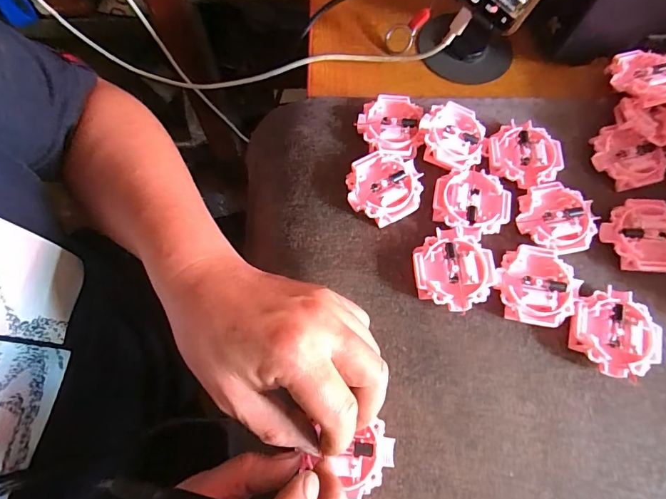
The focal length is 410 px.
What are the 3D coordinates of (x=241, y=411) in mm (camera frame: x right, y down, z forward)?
(-47, 83, 210)

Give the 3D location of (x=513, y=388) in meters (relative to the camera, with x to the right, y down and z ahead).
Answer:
(0.114, 0.088, 0.261)

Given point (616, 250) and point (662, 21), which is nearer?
point (616, 250)

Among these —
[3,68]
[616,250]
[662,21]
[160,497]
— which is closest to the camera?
[160,497]

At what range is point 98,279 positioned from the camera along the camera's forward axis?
38.8cm

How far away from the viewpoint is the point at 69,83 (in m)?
0.283

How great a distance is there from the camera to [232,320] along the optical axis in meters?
0.205

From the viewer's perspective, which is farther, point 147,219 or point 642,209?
point 642,209

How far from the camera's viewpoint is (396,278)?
0.927ft

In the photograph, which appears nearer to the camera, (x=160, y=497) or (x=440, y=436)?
(x=160, y=497)

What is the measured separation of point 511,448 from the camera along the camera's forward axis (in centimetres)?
25.0

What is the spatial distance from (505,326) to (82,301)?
372mm

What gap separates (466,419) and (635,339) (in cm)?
11.8

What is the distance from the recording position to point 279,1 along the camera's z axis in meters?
0.467

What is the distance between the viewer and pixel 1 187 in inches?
9.19

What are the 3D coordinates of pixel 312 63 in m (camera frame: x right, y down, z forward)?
(-0.017, -0.161, 0.351)

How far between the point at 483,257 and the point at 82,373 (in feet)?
1.249

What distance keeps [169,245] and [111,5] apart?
53.9 centimetres

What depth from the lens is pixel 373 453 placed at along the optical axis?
0.770ft

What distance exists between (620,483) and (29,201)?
40.0cm

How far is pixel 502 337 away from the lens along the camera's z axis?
0.888 feet

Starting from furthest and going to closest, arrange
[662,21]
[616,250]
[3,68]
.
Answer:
[662,21] > [616,250] > [3,68]

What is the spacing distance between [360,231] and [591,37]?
253 millimetres
